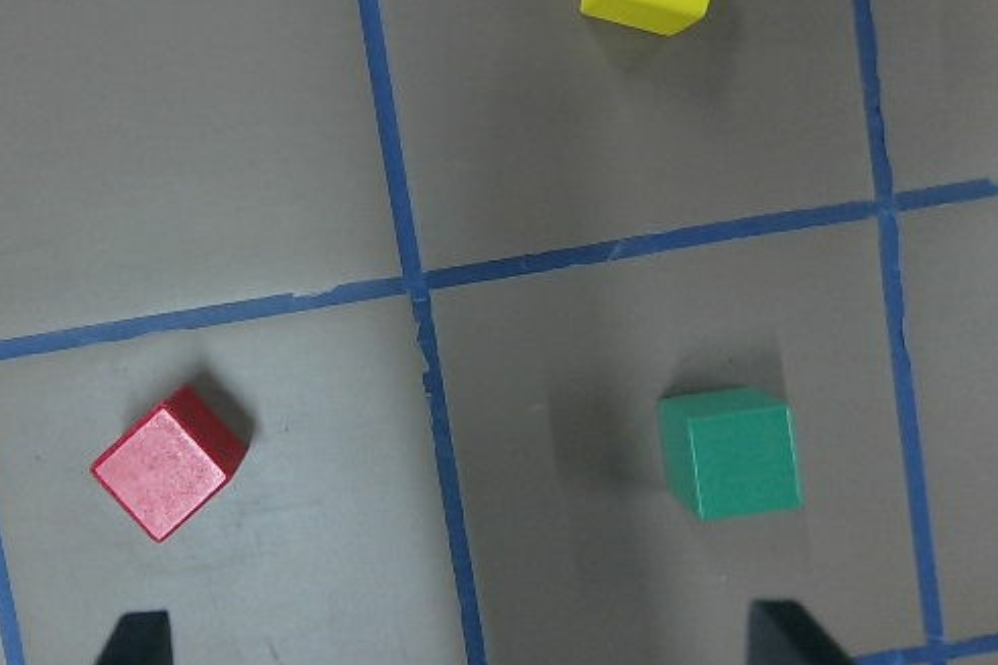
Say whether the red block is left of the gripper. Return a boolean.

true

